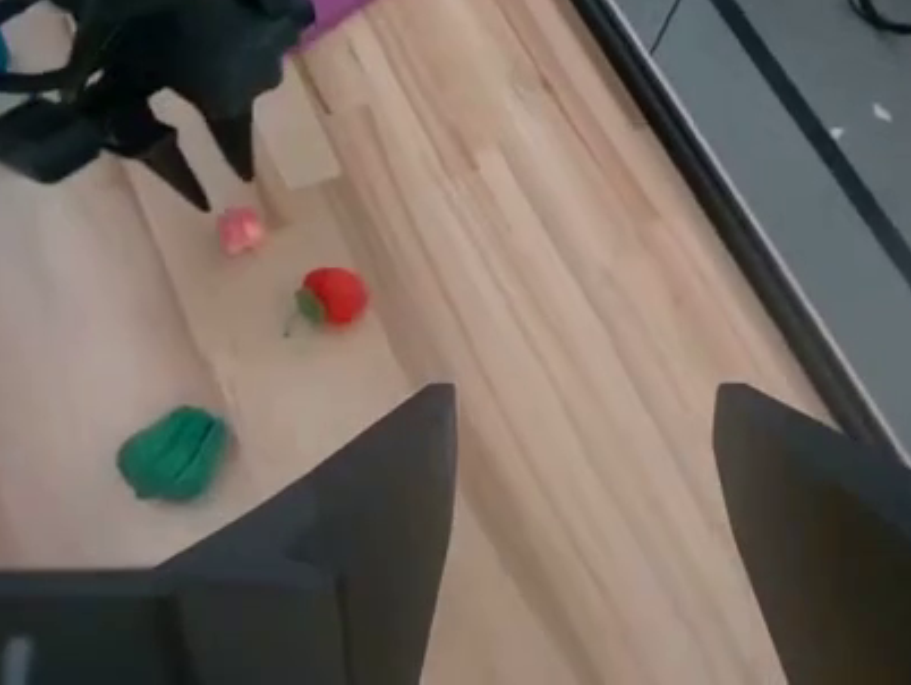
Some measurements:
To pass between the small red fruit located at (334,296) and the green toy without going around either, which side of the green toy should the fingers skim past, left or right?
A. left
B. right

B

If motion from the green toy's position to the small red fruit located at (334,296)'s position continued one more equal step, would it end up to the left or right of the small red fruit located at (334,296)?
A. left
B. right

B

